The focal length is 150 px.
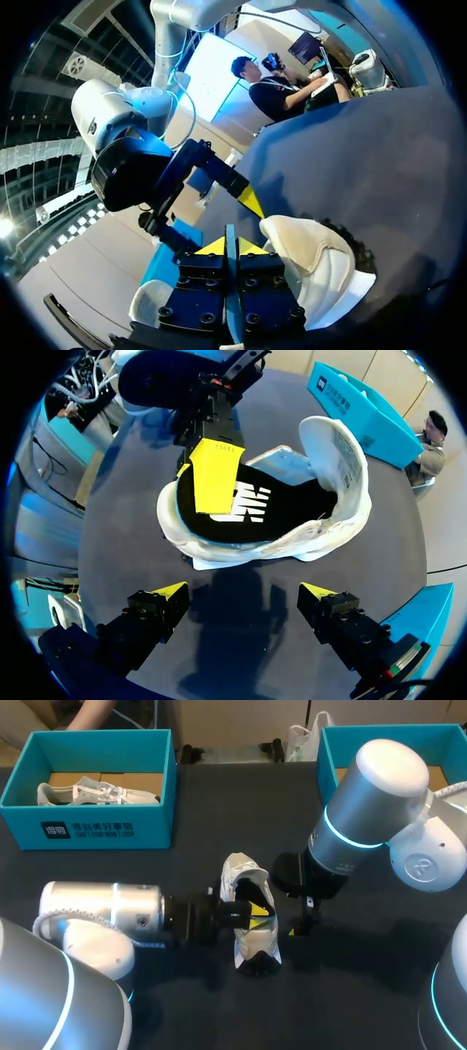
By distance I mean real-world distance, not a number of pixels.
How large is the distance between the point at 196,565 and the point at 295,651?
20.0 centimetres

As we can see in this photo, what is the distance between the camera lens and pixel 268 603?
19.2cm

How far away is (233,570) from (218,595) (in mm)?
43

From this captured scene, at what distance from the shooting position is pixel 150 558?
0.200m

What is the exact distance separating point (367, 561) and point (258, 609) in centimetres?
21.2

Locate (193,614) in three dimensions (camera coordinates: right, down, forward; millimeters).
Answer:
(-71, 120, 184)

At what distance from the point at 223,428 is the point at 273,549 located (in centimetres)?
9.2

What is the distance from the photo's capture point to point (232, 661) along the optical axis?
0.166 metres

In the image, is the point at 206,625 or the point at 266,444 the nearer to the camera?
the point at 206,625

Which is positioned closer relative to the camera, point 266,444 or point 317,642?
point 317,642

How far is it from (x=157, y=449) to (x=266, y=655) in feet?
1.388

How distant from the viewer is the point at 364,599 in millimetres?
191

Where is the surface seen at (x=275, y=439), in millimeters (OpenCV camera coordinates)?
(64, -180, 265)

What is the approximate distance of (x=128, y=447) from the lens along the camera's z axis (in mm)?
257

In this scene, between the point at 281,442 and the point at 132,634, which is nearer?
the point at 132,634

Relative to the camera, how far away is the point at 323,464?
0.109 m

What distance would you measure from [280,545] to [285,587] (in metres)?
0.114

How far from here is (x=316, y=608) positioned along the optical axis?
7.7 centimetres

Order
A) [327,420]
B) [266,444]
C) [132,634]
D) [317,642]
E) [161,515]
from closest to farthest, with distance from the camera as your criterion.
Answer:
[132,634] → [327,420] → [161,515] → [317,642] → [266,444]

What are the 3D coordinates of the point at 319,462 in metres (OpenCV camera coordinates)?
(0.066, -0.058, 0.112)

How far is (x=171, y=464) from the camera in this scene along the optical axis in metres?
0.242

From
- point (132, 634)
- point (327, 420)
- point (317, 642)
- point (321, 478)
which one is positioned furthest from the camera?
point (317, 642)

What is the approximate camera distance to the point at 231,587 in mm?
196
